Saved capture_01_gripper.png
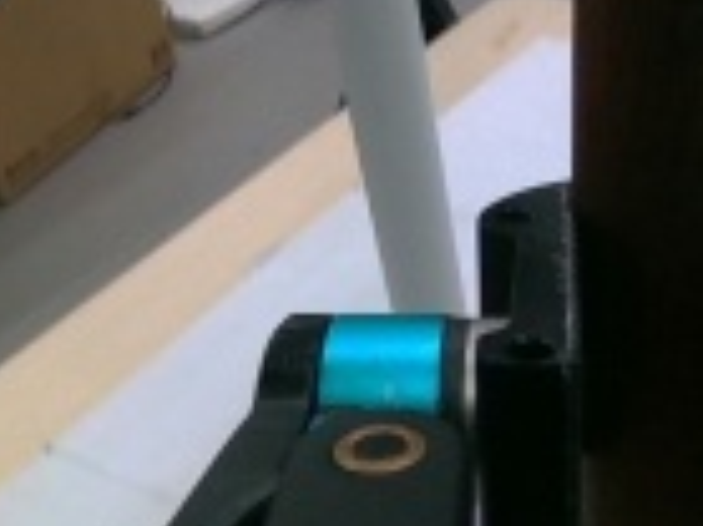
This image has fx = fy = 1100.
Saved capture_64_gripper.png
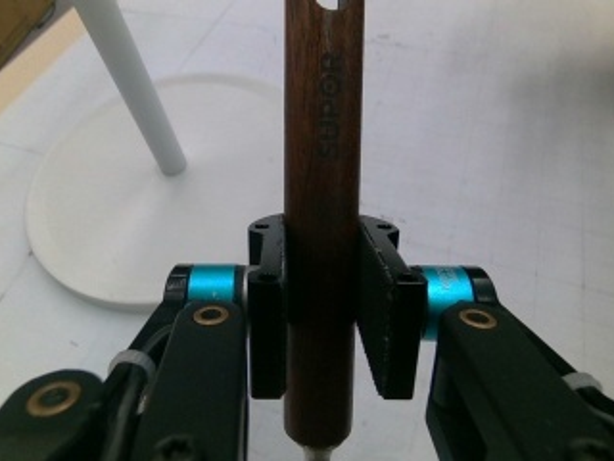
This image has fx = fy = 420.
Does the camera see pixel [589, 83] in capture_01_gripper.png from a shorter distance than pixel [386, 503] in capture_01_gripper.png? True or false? false
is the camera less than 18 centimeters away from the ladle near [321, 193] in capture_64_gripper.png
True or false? true
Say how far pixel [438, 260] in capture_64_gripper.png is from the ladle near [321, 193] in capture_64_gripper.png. About 18.4 centimeters.
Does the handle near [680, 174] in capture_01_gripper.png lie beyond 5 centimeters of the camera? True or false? true
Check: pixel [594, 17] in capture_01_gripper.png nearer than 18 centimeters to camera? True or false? true
